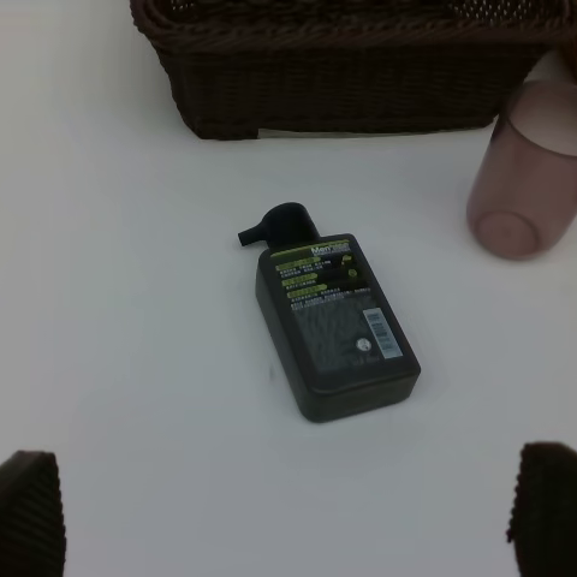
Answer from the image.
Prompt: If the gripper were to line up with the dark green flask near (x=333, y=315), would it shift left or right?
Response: Right

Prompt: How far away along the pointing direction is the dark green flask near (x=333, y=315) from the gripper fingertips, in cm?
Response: 26 cm

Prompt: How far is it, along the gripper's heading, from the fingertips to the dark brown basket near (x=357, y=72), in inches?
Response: 16 in

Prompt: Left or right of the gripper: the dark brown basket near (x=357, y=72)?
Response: Right

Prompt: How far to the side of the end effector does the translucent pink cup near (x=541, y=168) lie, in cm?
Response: Right 15 cm

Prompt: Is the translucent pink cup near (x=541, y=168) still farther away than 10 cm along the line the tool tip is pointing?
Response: Yep

